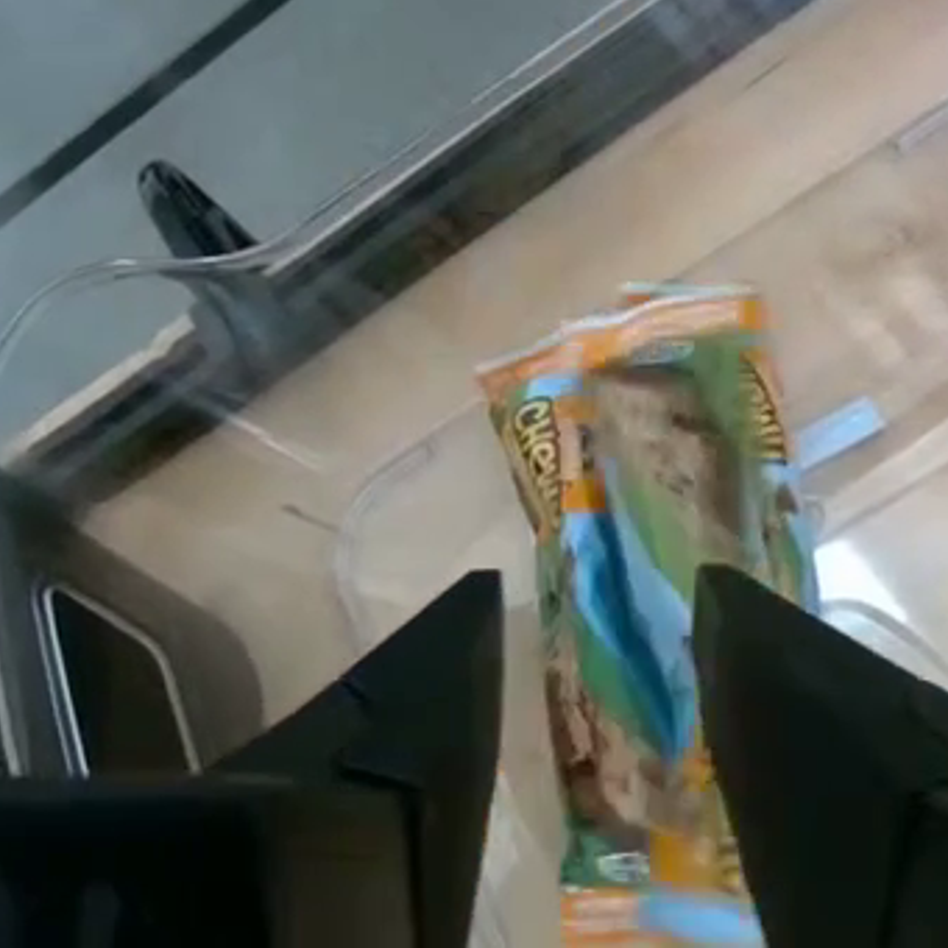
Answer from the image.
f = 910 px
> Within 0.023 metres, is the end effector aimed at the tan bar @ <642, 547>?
no
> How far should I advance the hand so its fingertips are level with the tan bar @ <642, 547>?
approx. 0.086 metres
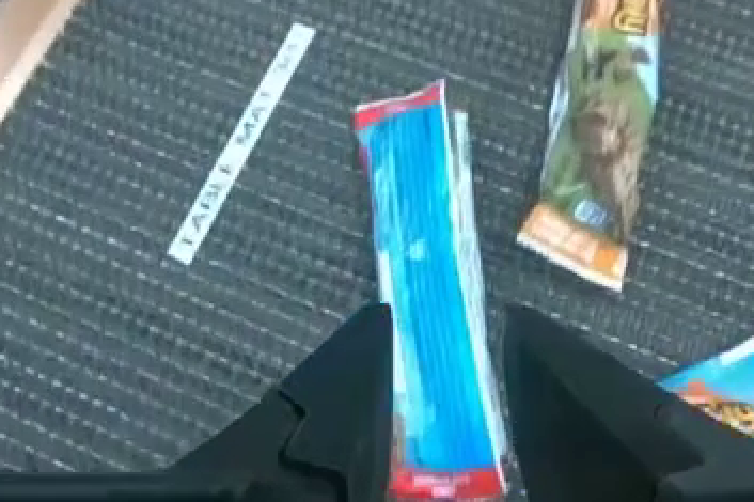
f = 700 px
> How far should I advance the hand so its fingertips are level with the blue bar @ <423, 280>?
approx. 0.117 metres
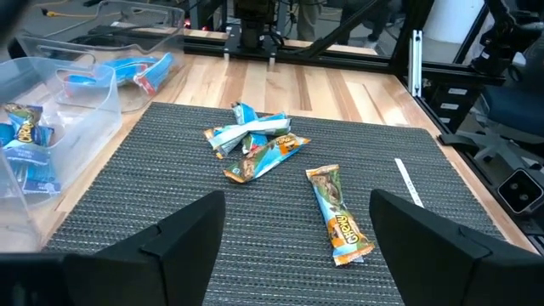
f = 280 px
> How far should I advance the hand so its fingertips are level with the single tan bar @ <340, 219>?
approx. 0.154 metres
